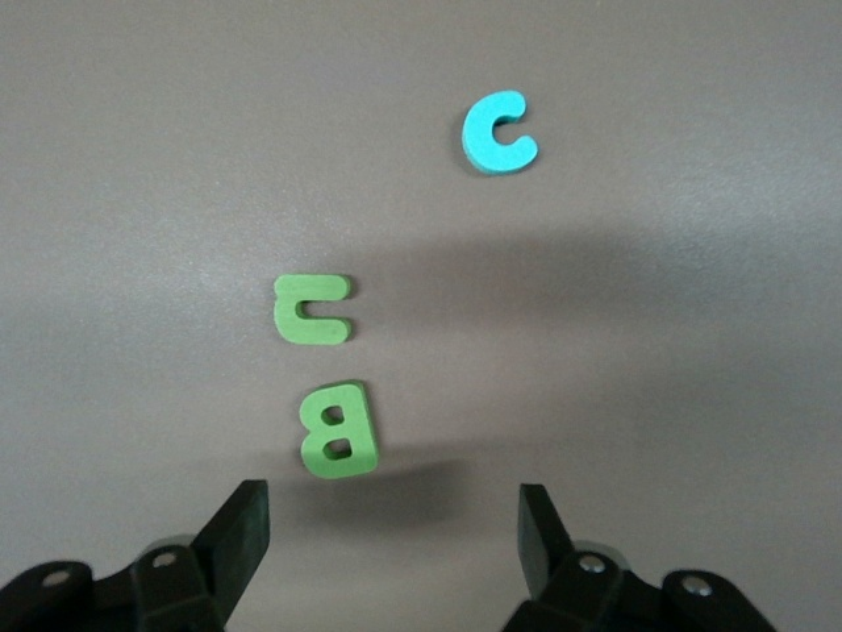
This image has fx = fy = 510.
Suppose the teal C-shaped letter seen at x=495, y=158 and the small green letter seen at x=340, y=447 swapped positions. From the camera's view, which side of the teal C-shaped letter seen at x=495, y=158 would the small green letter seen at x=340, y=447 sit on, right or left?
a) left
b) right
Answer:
b
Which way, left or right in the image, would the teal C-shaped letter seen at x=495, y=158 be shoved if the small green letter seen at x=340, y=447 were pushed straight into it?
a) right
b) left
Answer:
a
